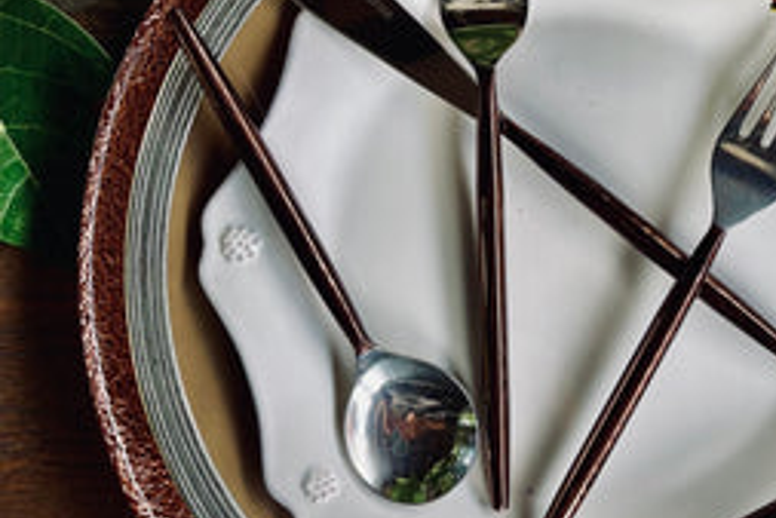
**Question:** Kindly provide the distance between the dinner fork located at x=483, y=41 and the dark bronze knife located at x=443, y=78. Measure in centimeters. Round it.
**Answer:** Roughly 2 cm.

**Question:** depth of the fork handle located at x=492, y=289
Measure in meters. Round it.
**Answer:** 0.75 m, roughly.

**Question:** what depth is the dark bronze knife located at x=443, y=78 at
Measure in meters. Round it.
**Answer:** I'd say 0.75 m.

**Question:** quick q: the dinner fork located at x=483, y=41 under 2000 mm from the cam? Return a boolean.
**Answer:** true

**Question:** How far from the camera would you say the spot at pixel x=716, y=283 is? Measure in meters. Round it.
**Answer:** Around 0.76 m.

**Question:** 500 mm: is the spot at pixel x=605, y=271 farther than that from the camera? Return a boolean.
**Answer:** true

